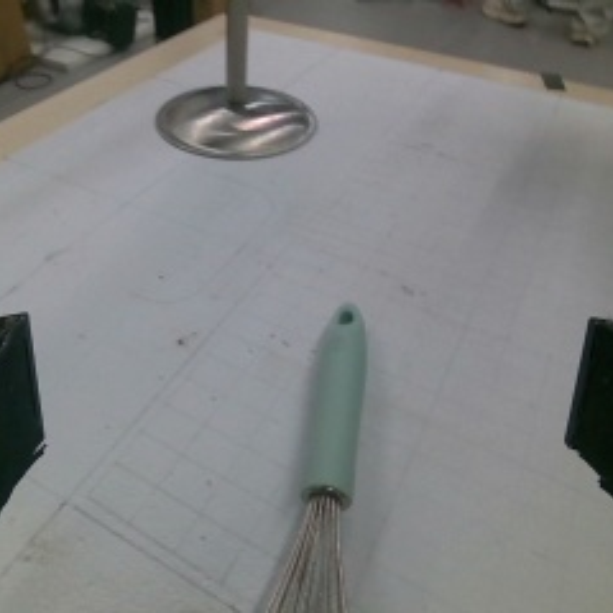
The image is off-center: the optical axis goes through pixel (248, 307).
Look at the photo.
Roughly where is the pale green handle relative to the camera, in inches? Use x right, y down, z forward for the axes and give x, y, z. (2.0, 0.9, 11.6)
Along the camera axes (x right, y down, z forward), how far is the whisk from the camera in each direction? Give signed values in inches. (1.3, 2.9, 9.0)
